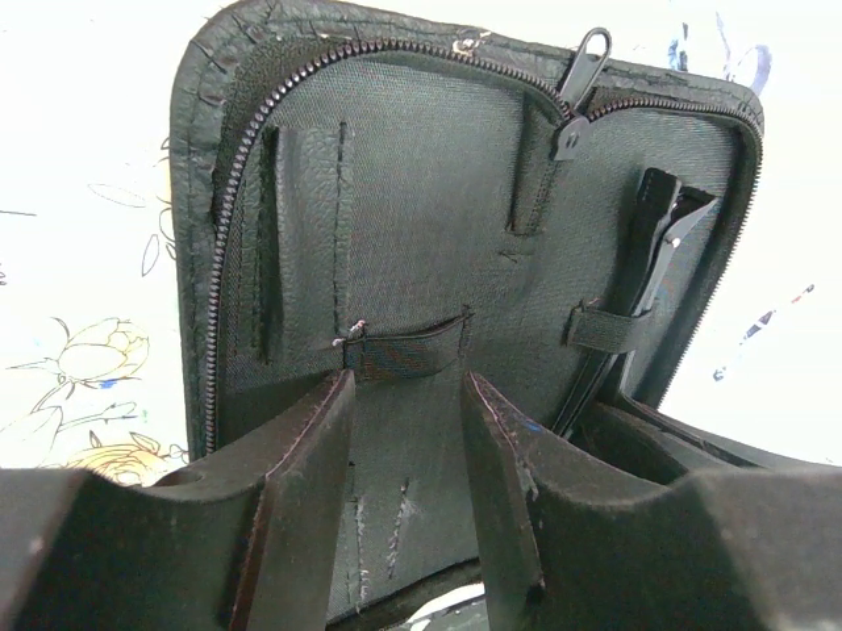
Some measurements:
The left/right gap between the gripper fingers and the strap at pixel (595, 329) measures 7 cm to the right.
The z-distance from the camera to the black pouch at pixel (416, 203) is 14 cm.
Measured from the camera, the strap at pixel (595, 329) is 19 cm away.
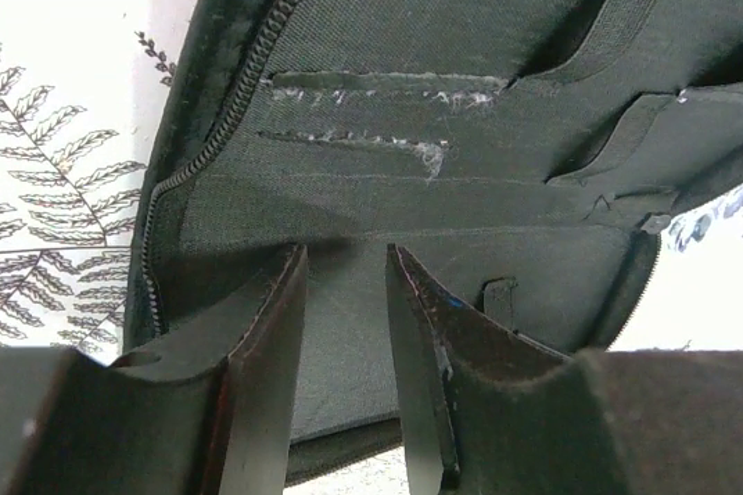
The left/right gap between the gripper fingers and the large black pouch at pixel (491, 63) measures 3 cm to the right.
The z-distance from the camera to the large black pouch at pixel (491, 63) is 12 cm.
